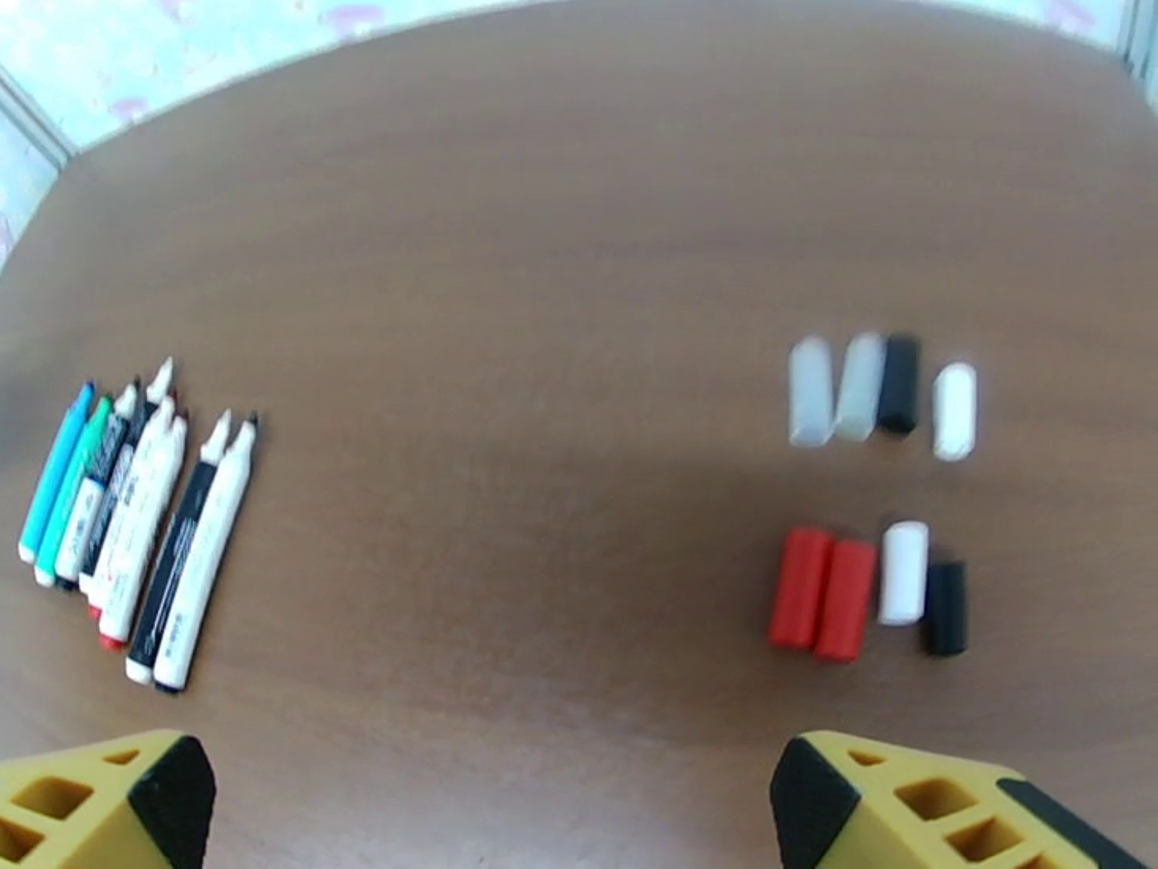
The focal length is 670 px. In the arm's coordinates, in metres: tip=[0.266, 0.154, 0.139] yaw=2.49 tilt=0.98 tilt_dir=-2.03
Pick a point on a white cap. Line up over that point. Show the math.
White cap: pixel (954, 410)
Where the gripper would land: (625, 760)
Offset right in the picture ≈ 0.136 m
Offset up in the picture ≈ 0.104 m
Picture right, in the arm's axes = (cos(yaw), sin(yaw)) = (cos(2.49), sin(2.49)) = (-0.795, 0.606)
Picture up, in the arm's axes = (-sin(yaw), cos(yaw)) = (-0.606, -0.795)
Move = offset right · picture right + offset up · picture up = 0.136 · (-0.795, 0.606) + 0.104 · (-0.606, -0.795) = (-0.171, 0.000) m
Target = tip + move = (0.266, 0.154) + (-0.171, 0.000) = (0.095, 0.154) m
Distance to move = √((-0.171)² + 0.000²) = 0.171 m
Lined up already (within 0.02 m)? 0.171 ≥ 0.02, so no
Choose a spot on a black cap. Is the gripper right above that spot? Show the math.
Black cap: pixel (947, 607)
Where the gripper would land: (625, 760)
Offset right in the picture ≈ 0.115 m
Offset up in the picture ≈ 0.034 m
Picture right, in the arm's axes = (cos(yaw), sin(yaw)) = (cos(2.49), sin(2.49)) = (-0.795, 0.606)
Picture up, in the arm's axes = (-sin(yaw), cos(yaw)) = (-0.606, -0.795)
Move = offset right · picture right + offset up · picture up = 0.115 · (-0.795, 0.606) + 0.034 · (-0.606, -0.795) = (-0.112, 0.043) m
Target = tip + move = (0.266, 0.154) + (-0.112, 0.043) = (0.154, 0.197) m
Distance to move = √((-0.112)² + 0.043²) = 0.120 m
Lined up (within 0.02 m)? 0.120 ≥ 0.02, so no
